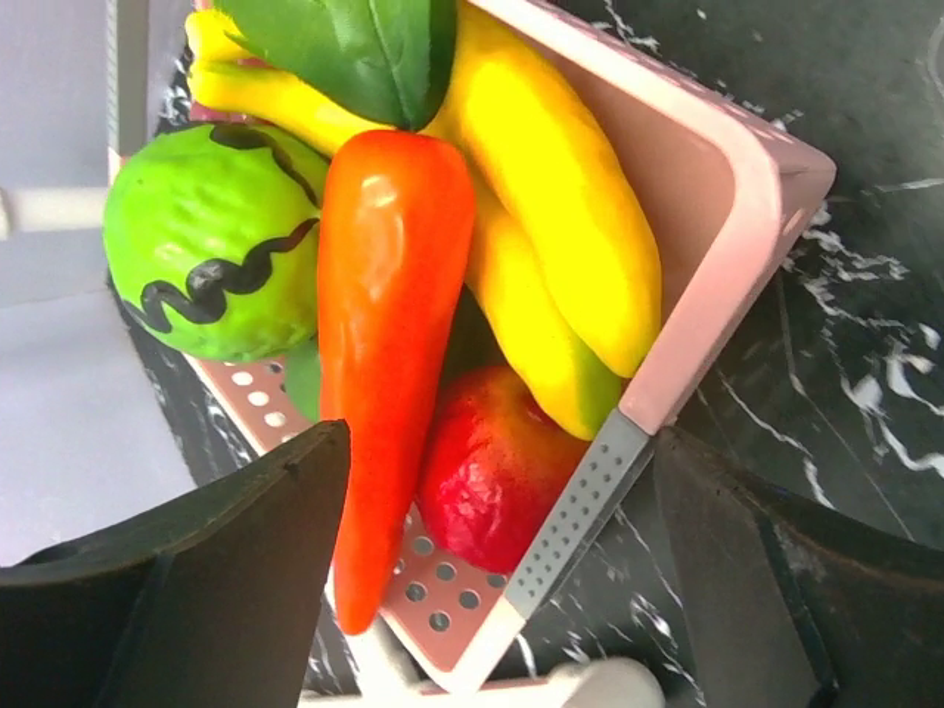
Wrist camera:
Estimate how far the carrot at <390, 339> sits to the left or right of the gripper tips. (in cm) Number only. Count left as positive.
3.1
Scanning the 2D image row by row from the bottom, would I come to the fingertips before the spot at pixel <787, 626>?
no
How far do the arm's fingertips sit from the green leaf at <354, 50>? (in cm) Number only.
10.4
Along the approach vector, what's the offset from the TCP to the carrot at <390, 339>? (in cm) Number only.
3.6
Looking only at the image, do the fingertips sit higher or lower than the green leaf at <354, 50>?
lower
